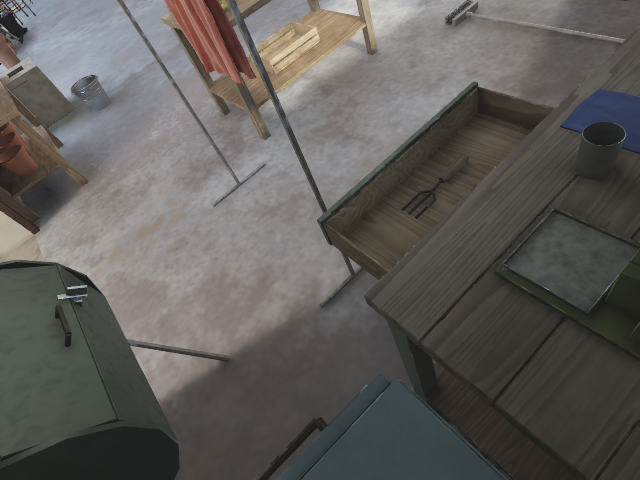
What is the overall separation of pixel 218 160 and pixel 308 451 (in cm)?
266.8

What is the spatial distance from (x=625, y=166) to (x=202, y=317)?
181.3 cm

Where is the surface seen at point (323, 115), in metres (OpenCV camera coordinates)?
(0.025, -0.872, 2.760)

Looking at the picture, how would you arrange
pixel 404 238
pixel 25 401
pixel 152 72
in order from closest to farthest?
pixel 25 401 → pixel 404 238 → pixel 152 72

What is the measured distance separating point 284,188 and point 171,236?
2.544ft

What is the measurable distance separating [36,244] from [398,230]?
2908 millimetres

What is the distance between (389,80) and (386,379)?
273.3cm

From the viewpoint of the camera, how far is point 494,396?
0.648 meters

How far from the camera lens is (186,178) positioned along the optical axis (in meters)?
2.806

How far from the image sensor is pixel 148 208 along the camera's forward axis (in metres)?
2.728

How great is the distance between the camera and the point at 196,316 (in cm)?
204.0

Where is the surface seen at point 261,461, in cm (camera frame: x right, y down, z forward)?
(-22.6, 85.6, 152.3)

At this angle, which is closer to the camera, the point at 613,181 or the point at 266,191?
the point at 613,181

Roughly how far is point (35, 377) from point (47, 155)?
301.9 cm

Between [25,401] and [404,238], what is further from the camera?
[404,238]

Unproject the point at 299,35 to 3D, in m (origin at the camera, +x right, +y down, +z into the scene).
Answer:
(-0.158, -1.571, 3.027)

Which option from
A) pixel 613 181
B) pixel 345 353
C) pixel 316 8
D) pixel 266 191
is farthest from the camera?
pixel 316 8

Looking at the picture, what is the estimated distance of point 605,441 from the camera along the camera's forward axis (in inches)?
22.49

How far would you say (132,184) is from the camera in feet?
9.750

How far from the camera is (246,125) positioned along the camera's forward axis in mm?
2983

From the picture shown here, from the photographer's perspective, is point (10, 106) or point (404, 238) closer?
point (404, 238)

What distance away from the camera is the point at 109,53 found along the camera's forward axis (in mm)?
4924

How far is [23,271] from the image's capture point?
1010 mm
